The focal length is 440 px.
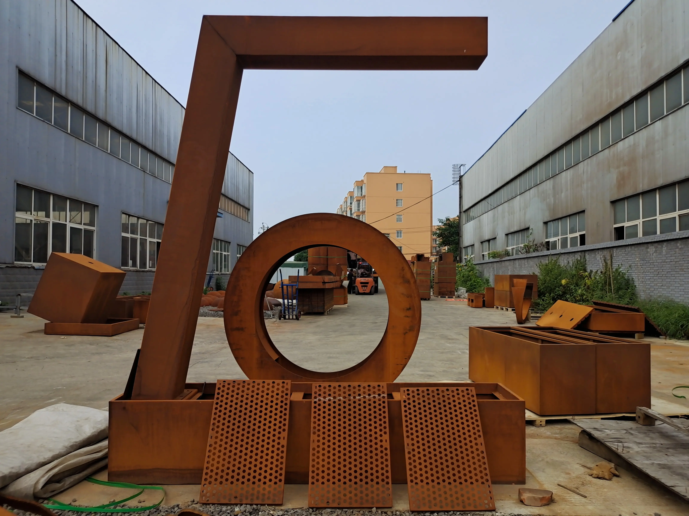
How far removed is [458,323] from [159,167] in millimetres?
17436

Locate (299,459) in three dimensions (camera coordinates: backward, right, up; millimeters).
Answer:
(-3006, -312, -1392)

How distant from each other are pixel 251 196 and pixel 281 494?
39.3m

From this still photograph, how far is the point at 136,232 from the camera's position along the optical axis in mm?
20438

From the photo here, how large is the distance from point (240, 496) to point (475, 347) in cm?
403

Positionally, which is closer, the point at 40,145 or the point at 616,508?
the point at 616,508

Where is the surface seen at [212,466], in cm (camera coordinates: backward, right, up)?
(-286, -87, -137)

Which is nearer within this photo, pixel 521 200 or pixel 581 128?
pixel 581 128

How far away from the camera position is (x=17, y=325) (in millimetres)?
10766

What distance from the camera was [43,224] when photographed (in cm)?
1425

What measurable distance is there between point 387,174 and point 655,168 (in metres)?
47.6

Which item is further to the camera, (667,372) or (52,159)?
(52,159)

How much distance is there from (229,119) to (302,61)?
73 cm

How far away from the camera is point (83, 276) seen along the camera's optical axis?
32.8 feet

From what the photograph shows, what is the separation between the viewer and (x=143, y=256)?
2120cm

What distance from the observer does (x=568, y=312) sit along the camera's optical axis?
345 inches

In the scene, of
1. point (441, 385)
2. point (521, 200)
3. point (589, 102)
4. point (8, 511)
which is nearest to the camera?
point (8, 511)

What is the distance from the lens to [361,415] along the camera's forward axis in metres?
3.01

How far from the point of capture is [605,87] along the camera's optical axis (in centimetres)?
1586

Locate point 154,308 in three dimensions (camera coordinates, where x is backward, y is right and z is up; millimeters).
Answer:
(-3254, -1424, -378)

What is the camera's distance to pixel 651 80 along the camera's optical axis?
13.0 meters

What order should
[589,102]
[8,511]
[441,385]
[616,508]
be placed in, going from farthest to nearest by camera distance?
[589,102] → [441,385] → [616,508] → [8,511]

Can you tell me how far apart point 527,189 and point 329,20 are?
23.4 meters
